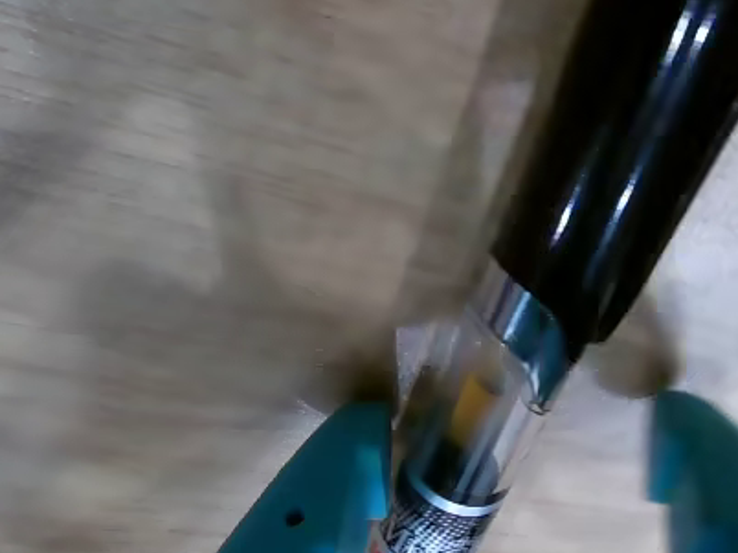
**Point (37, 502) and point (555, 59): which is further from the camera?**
Point (37, 502)

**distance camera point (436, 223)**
110 millimetres

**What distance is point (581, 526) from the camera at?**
151 millimetres

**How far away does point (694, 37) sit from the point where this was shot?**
80 millimetres

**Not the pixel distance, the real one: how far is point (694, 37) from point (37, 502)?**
143 millimetres

